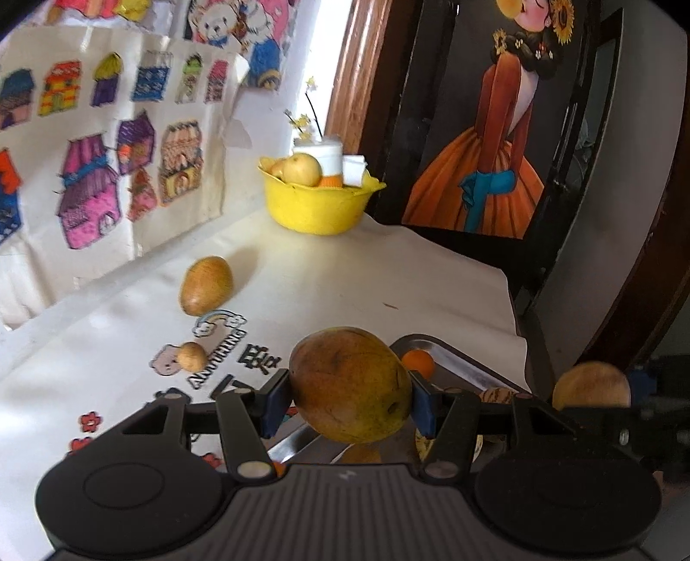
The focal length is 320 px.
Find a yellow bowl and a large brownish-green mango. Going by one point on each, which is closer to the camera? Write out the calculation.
Yellow bowl: pixel (321, 206), depth ≈ 46.6 cm
Large brownish-green mango: pixel (350, 385), depth ≈ 11.7 cm
Compare the depths: 11.7 < 46.6
Answer: large brownish-green mango
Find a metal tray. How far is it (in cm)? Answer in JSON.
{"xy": [457, 365], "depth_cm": 32.6}
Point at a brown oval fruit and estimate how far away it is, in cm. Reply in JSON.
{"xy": [205, 291], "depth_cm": 29.8}
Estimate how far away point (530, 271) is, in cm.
133.7
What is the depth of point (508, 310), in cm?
46.5
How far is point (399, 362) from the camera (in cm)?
12.9
